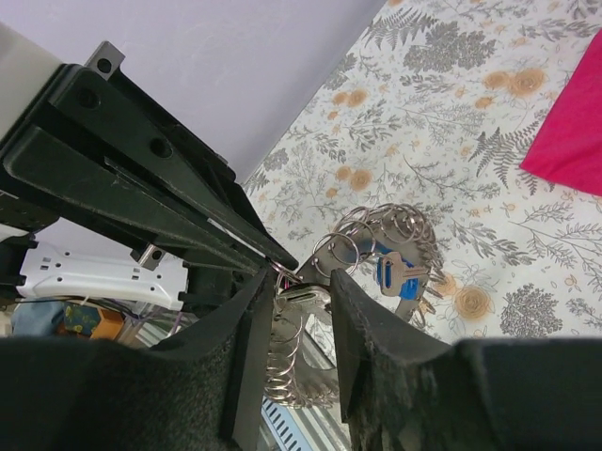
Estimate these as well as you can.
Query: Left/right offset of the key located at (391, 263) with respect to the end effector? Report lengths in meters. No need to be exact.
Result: 0.05 m to the right to line up with the key located at (391, 263).
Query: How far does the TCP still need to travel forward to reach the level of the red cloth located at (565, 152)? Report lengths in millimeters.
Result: 251 mm or so.
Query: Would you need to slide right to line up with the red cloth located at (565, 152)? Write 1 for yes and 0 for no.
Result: 1
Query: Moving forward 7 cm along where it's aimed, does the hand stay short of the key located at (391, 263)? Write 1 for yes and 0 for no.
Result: 0
